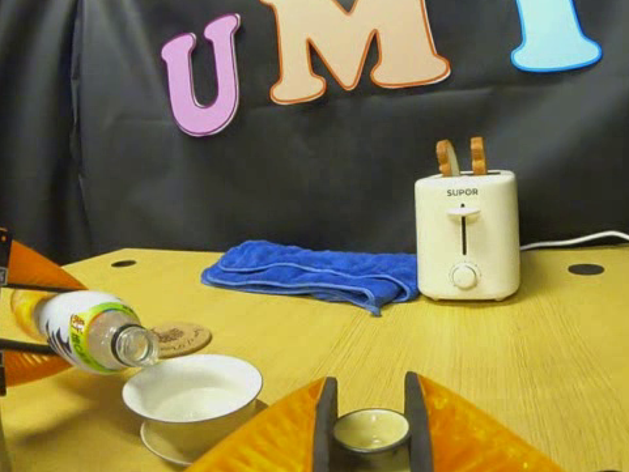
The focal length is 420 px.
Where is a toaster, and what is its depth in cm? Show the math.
Pixel: (466, 237)
Opposite edges: (417, 221), (518, 216)
Apparent size = sqrt((518 - 417)^2 + (221 - 216)^2) = 101 px
Physical size: about 12.5 cm
Distance = focal length * physical size / apparent size = 420 * 12.5 / 101 = 52.0 cm
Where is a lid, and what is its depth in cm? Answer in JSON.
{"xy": [372, 432], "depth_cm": 11.3}
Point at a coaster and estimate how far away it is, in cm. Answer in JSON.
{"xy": [182, 337], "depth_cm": 41.4}
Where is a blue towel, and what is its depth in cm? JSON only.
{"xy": [313, 273], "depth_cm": 59.2}
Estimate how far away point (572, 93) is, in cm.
67.1
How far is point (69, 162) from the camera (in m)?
1.092
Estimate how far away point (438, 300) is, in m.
0.520
